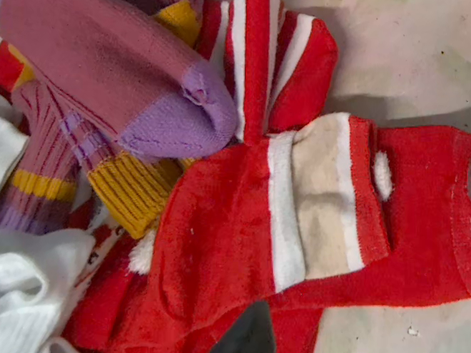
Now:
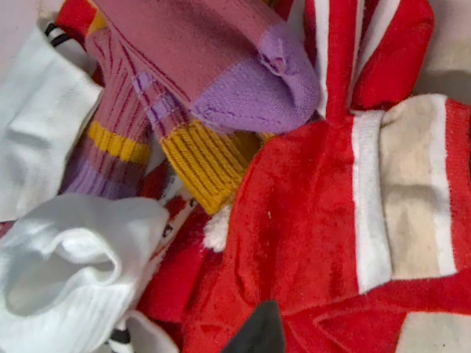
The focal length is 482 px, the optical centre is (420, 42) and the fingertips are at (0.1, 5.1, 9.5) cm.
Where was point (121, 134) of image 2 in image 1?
[47, 175]
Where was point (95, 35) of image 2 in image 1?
[22, 87]
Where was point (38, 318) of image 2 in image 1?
out of view
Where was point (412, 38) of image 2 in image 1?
[319, 68]
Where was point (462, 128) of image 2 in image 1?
[363, 138]
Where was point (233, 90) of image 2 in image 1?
[157, 120]
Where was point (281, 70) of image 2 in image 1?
[202, 101]
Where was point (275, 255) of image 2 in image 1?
[197, 271]
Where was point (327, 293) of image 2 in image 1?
[246, 294]
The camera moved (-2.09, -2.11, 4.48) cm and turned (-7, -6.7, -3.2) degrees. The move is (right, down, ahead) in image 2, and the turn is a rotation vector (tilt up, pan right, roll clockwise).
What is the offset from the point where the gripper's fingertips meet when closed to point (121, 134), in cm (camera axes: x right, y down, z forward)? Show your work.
In image 1: (47, 175)
Lens distortion: small, but non-square pixels can throw off triangulation
Depth by eye ≈ 25.2 cm
Right of the camera ≈ -15.7 cm
Down from the camera ≈ 4.5 cm
Offset = (right, down, depth) − fingertips = (-15.7, 4.5, 25.2) − (0.1, 5.1, 9.5) = (-15.8, -0.6, 15.7) cm
Between the fingers? no
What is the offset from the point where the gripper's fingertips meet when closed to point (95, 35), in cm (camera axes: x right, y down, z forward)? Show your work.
In image 1: (22, 87)
Lens distortion: small, but non-square pixels can throw off triangulation
Depth by eye ≈ 27.9 cm
Right of the camera = (x − centre x) × depth / focal length = (95 − 420) × 27.9 / 482 = -18.8 cm
Down from the camera = (y − centre y) × depth / focal length = (35 − 42) × 27.9 / 482 = -0.4 cm
Offset = (right, down, depth) − fingertips = (-18.8, -0.4, 27.9) − (0.1, 5.1, 9.5) = (-18.9, -5.5, 18.4) cm
Between the fingers? no
